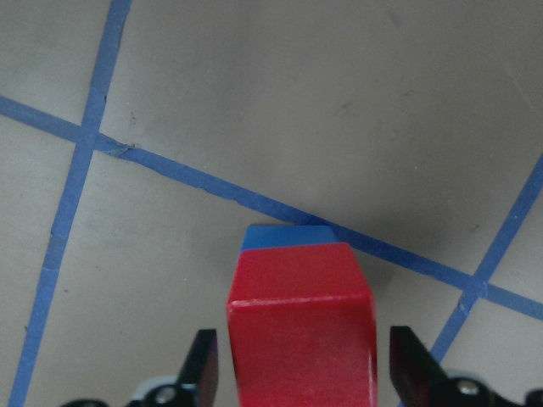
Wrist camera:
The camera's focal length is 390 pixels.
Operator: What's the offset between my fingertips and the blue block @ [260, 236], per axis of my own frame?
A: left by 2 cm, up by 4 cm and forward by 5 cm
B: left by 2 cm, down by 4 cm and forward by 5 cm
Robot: A
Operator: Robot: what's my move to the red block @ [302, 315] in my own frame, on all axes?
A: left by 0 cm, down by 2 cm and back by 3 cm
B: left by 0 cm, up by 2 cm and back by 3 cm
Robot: B
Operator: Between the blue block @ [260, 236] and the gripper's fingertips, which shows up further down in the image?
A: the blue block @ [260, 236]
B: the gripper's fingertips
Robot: B
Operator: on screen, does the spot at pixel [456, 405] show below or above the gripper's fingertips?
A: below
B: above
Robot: A
